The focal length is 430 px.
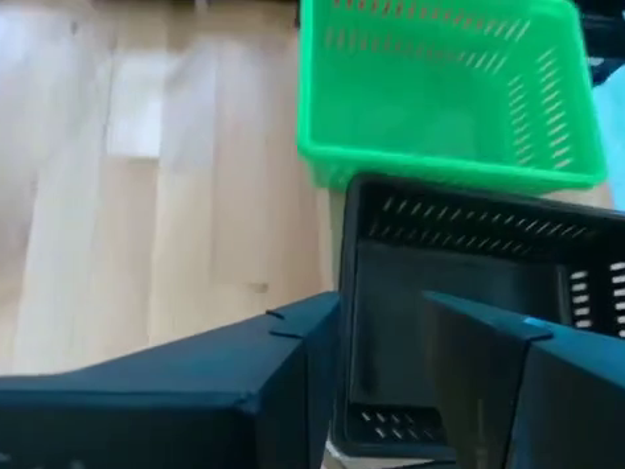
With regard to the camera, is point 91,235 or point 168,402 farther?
point 91,235

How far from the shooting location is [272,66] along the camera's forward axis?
1.488 feet

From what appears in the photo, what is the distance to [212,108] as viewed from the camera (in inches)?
16.80

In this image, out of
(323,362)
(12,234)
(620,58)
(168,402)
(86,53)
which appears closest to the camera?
(168,402)

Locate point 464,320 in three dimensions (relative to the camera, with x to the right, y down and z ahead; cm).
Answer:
(2.9, 1.6, 7.8)

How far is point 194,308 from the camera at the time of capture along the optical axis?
36.6 cm

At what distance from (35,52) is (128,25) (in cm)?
8.8

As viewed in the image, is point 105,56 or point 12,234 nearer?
point 12,234

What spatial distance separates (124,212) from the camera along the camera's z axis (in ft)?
1.254

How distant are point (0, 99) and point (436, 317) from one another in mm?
451

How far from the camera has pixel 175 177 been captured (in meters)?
0.399

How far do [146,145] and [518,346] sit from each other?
0.401 m

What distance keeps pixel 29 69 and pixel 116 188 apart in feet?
0.470

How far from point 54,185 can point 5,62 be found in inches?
5.18

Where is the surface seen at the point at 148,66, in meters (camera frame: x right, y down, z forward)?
(-0.160, -0.164, 0.430)

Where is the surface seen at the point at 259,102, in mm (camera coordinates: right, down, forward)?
(-52, -133, 437)

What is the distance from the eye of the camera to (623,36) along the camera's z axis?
0.494 m

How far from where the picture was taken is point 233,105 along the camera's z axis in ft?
1.418

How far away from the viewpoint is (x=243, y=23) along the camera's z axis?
0.466 metres

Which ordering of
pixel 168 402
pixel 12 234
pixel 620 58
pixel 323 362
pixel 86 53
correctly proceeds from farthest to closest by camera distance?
pixel 620 58 > pixel 86 53 > pixel 12 234 > pixel 323 362 > pixel 168 402

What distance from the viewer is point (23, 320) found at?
13.52 inches

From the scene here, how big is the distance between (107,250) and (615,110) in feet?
5.306

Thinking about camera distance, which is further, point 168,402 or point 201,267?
point 201,267
